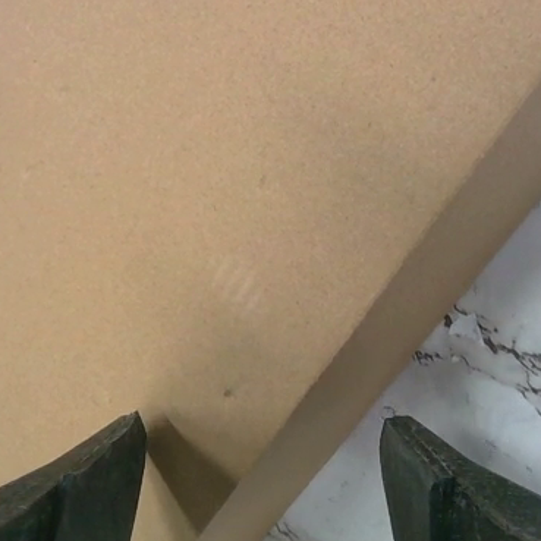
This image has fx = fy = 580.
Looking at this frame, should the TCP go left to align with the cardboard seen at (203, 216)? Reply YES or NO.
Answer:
YES
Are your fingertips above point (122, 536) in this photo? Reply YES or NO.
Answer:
YES
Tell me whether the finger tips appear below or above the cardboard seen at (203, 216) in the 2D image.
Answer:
below
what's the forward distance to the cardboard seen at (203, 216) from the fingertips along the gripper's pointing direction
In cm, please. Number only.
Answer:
3.2
